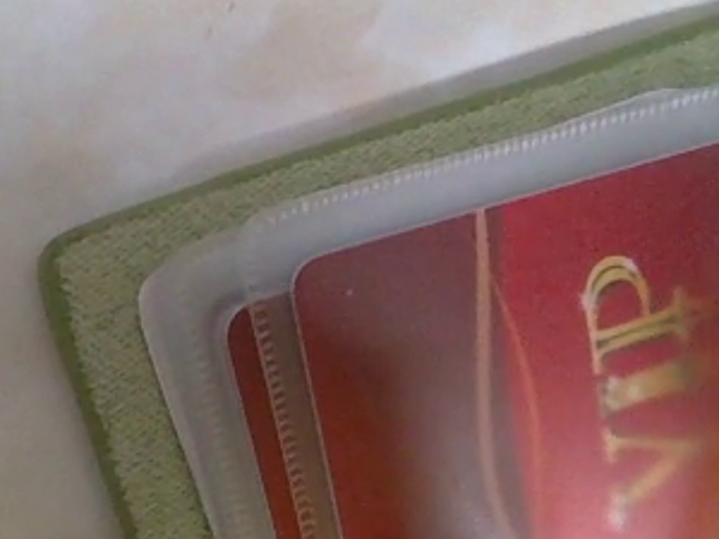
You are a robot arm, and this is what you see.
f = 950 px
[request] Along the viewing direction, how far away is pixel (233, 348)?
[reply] 8.9 cm
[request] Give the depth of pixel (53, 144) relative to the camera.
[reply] 8.1 cm
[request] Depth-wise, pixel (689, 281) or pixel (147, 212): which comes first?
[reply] Pixel (147, 212)
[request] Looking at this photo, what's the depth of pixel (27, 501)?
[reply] 8.5 cm
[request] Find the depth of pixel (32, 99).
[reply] 8.0 cm
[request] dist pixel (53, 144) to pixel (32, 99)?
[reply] 0.4 cm
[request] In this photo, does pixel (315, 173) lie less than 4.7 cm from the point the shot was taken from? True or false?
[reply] False
